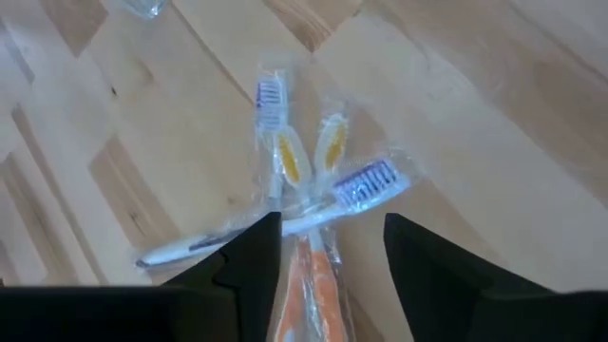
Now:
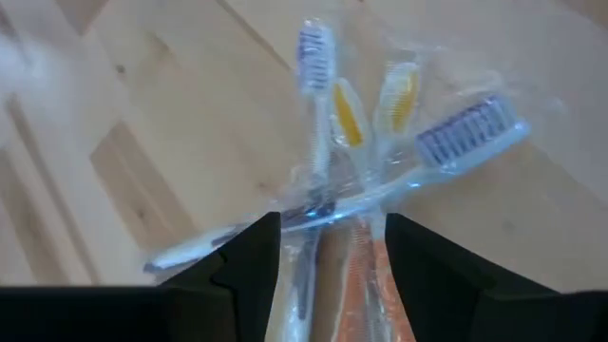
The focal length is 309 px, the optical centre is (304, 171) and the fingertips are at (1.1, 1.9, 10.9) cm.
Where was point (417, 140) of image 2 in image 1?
[333, 187]
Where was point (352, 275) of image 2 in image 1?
[294, 278]
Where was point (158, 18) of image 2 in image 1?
[144, 48]
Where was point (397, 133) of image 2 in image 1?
[328, 171]
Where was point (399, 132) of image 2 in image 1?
[329, 170]
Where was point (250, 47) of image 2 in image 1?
[221, 83]
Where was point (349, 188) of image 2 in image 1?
[293, 211]
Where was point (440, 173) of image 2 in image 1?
[350, 210]
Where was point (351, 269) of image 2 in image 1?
[293, 273]
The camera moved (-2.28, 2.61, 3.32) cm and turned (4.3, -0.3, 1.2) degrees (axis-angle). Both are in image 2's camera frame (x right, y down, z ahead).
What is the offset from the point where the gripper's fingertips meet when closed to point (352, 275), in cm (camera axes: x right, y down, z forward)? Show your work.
Same point in image 1: (294, 278)
Lens distortion: small
Corrected for the turn = (294, 278) rotated by (-4.3, 0.3, -1.2) degrees = (298, 305)
Disparity in x = 298 - 352 = -54 px
Pixels from centre = 298 - 304 = -6 px
Depth = (focal length * move right - pixels from centre * move ahead) / disparity = (309 * (-2.28) - (-6) * 3.32) / (-54) = (-704.52 - (-19.92)) / (-54) = -684.6 / (-54) = 12.7 cm
Right of the camera = (x - centre x) * depth / focal length = (352 - 304) * 12.7 / 309 = 2.0 cm
Down from the camera = (y - centre y) * depth / focal length = (275 - 171) * 12.7 / 309 = 4.3 cm
From the fingertips = (right, down, depth) - fingertips = (2.0, 4.3, 12.7) - (1.1, 1.9, 10.9) = (0.9, 2.4, 1.8) cm
Would closing now pinch that exact spot? no
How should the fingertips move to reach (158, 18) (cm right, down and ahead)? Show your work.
Same point in image 1: (144, 48)
Lens distortion: small
Corrected for the turn = (144, 48) rotated by (-4.3, 0.3, -1.2) degrees = (148, 78)
Disparity in y = 78 - 18 = 60 px
Pixels from centre = 78 - 171 = -93 px
Depth = (focal length * move down - pixels from centre * move ahead) / disparity = (309 * 2.61 - (-93) * 3.32) / 60 = (806.49 - (-308.76)) / 60 = 1115.25 / 60 = 18.6 cm
Right of the camera ~ -8.9 cm
Down from the camera ~ -9.3 cm
From the fingertips = (right, down, depth) - fingertips = (-8.9, -9.3, 18.6) - (1.1, 1.9, 10.9) = (-10.0, -11.2, 7.7) cm
Would closing now pinch that exact spot? no
